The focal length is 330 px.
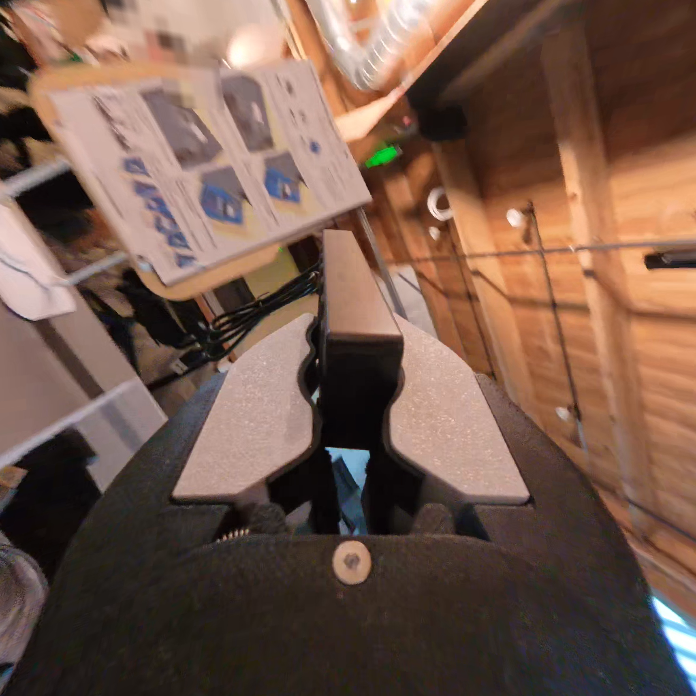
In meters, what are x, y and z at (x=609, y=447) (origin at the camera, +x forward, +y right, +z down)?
(3.427, 2.744, 1.036)

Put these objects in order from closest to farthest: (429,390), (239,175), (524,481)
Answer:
(524,481) < (429,390) < (239,175)

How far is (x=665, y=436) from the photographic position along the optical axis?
2791 millimetres

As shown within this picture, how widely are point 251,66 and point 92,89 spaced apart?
0.813 ft

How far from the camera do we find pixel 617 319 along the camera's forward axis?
2.50 metres

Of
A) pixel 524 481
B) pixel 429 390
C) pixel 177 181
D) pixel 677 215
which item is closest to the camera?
pixel 524 481

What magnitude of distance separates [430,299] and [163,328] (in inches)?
146.30

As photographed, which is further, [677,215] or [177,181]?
[677,215]

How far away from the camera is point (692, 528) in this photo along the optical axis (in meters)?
3.00

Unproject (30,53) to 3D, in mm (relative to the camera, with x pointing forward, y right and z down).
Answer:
(1310, -1299, -1206)

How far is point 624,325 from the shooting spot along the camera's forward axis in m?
2.54

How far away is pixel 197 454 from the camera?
0.236 feet

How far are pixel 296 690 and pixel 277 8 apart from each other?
567.6 cm

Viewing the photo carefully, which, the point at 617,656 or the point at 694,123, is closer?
the point at 617,656

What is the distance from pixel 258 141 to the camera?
56.2 cm

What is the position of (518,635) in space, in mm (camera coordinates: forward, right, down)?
(44, 22, 38)

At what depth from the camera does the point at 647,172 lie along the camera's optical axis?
196.9 cm

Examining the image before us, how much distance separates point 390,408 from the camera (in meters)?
0.08

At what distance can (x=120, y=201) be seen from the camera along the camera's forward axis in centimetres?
46.6

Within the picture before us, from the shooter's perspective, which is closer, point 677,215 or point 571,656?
point 571,656

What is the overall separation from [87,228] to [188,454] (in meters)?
2.91

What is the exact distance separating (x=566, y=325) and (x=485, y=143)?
1870 millimetres

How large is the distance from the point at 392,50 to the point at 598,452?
430.5 centimetres
